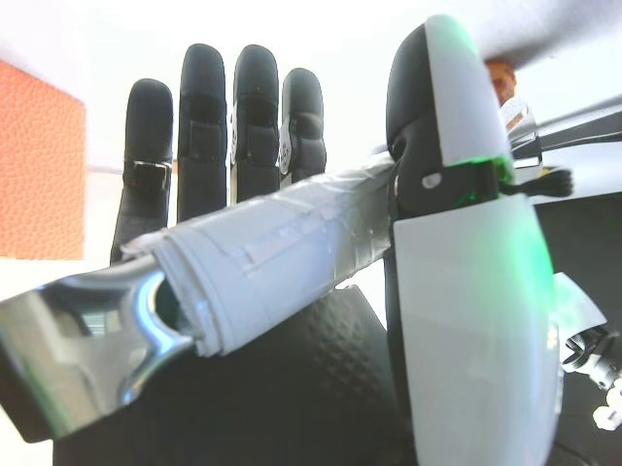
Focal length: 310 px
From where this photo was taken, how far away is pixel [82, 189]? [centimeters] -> 17.9 cm.
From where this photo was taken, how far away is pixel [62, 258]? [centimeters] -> 16.8 cm.
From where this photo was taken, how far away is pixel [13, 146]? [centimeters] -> 14.3 cm.
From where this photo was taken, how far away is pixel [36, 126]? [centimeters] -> 15.3 cm.
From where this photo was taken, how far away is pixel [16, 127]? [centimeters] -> 14.4 cm.
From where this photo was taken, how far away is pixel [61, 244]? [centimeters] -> 16.7 cm.
